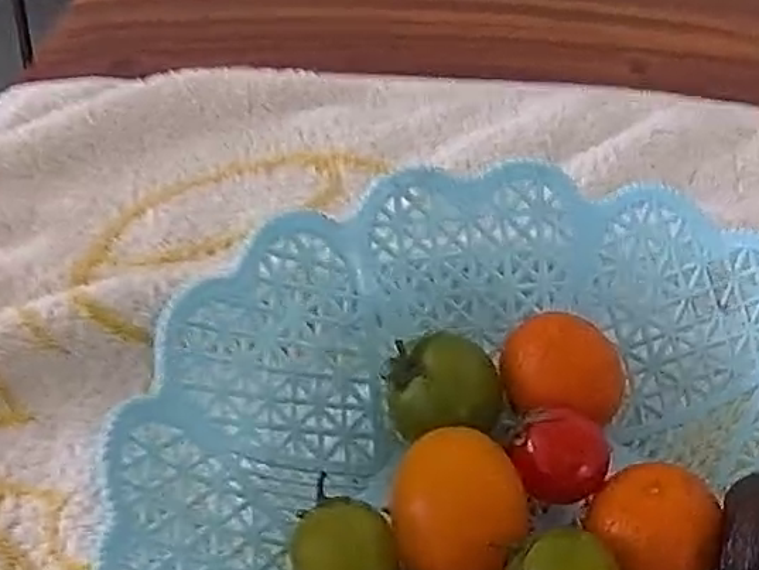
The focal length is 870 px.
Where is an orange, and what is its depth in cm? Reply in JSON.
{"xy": [460, 502], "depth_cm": 21.0}
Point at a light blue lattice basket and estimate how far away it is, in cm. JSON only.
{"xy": [265, 399], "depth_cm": 24.5}
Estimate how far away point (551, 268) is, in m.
0.264
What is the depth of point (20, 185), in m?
0.350
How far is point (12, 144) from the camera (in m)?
0.354
